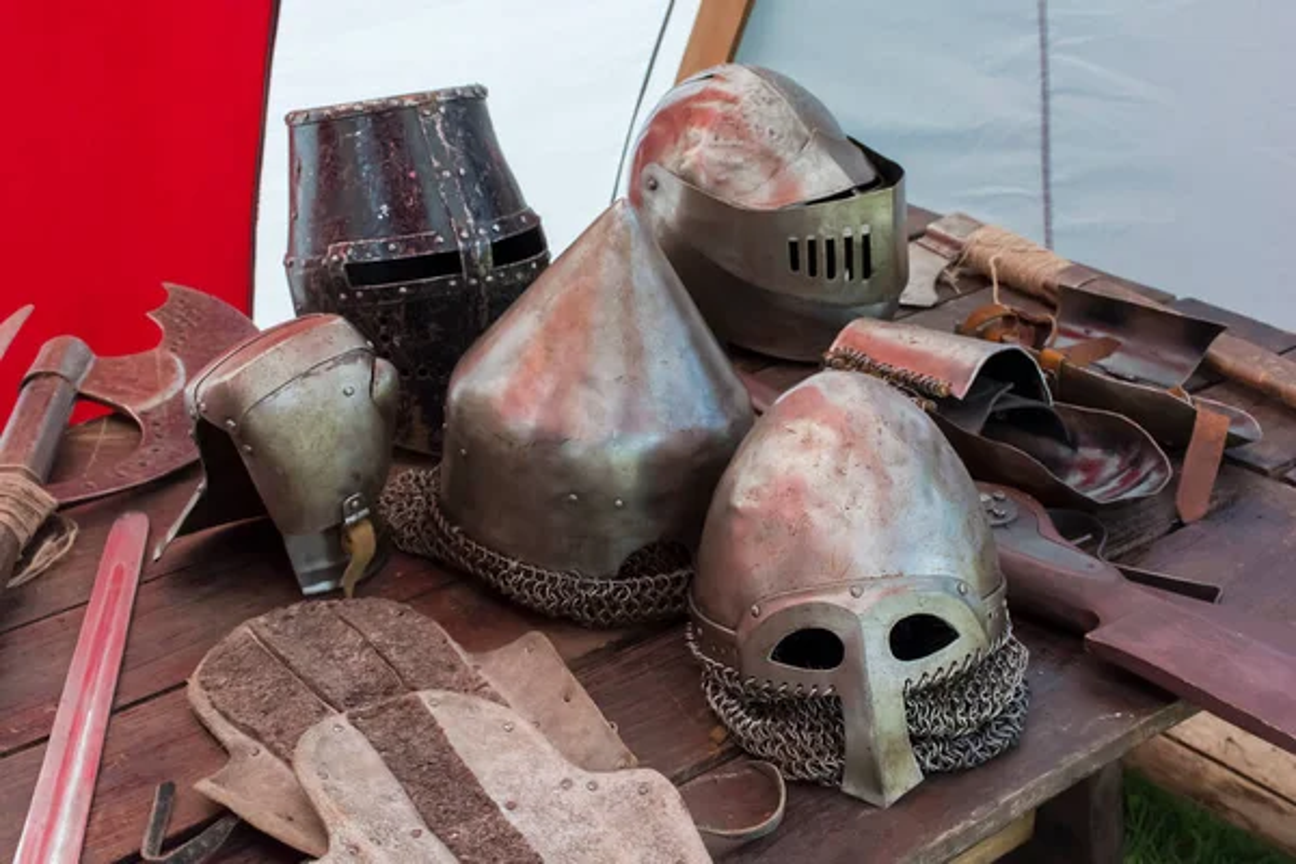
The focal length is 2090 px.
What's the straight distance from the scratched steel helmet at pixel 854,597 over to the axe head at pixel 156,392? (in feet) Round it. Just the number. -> 3
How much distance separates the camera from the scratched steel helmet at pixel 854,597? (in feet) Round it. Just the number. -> 4
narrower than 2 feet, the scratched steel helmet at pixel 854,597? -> yes
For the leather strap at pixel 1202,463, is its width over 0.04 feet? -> yes
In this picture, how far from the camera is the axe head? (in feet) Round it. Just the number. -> 6
